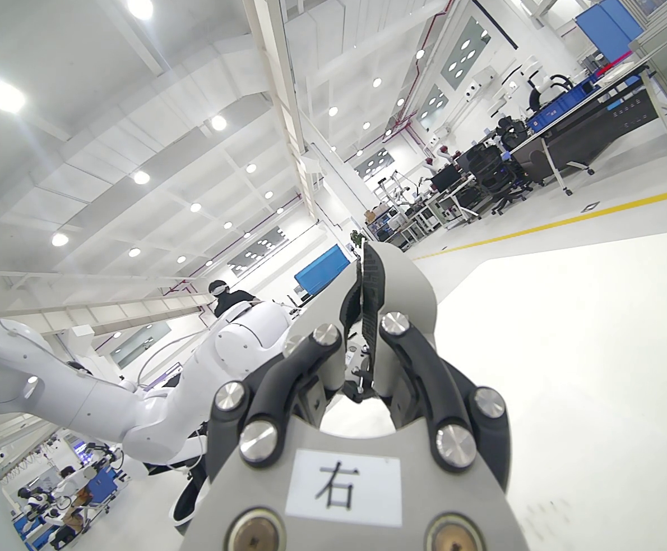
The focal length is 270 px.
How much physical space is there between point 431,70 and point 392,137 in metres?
1.574

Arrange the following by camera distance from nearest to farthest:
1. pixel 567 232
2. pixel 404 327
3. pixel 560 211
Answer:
pixel 404 327, pixel 567 232, pixel 560 211

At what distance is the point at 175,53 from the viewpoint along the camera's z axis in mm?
2594

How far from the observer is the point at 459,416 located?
64mm

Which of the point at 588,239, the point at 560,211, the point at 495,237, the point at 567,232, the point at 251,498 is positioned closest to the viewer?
the point at 251,498

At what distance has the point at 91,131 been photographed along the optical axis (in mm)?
2649

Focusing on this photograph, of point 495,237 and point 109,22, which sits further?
point 495,237

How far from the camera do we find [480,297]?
1.794ft

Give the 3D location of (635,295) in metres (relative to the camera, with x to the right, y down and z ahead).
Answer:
(0.338, 0.024, 0.269)

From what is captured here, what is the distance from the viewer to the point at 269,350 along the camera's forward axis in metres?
0.389

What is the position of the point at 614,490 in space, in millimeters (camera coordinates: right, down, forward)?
(190, 148, 161)

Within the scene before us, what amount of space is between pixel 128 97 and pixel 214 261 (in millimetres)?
4145

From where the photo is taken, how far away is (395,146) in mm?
6201

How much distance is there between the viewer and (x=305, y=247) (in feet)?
21.201

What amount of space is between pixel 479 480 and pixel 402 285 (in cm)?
6.3

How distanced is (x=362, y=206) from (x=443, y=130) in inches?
105.97

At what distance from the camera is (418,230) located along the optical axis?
6180 mm

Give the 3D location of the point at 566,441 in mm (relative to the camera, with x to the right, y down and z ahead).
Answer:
(196, 141, 213)

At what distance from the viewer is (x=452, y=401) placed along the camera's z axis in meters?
0.067

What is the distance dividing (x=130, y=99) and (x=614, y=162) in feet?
16.499

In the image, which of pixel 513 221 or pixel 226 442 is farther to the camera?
pixel 513 221

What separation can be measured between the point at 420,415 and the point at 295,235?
6596 mm

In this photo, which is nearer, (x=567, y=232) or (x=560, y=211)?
(x=567, y=232)
